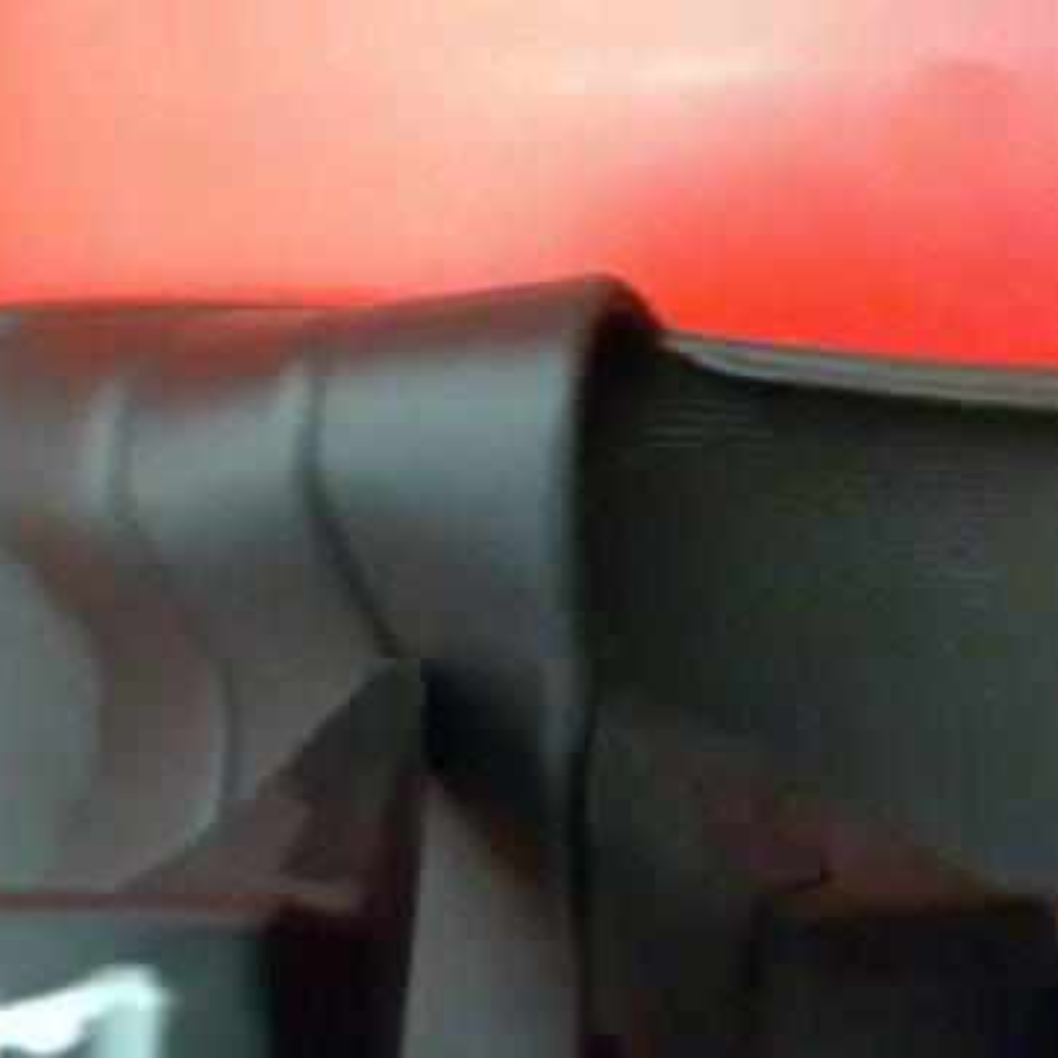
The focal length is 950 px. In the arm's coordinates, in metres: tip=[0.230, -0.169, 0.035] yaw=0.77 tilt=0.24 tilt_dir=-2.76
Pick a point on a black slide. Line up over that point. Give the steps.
Black slide: pixel (862, 627)
Going straight down, the gripper lands at: (492, 696)
Error right in the image ≈ 0.044 m
Error up in the image ≈ 0.005 m
Image right, in the arm's axes = (cos(yaw), sin(yaw)) = (cos(0.77), sin(0.77)) = (0.718, 0.696)
Image up, in the arm's axes = (-sin(yaw), cos(yaw)) = (-0.696, 0.718)
Move = error right × image right + error up × image up = 0.044 × (0.718, 0.696) + 0.005 × (-0.696, 0.718) = (0.028, 0.034) m
Target = tip + move = (0.230, -0.169) + (0.028, 0.034) = (0.258, -0.135) m
Length of the move = √(0.028² + 0.034²) = 0.044 m
Lined up before moving (within 0.02 m)? 0.044 ≥ 0.02, so no
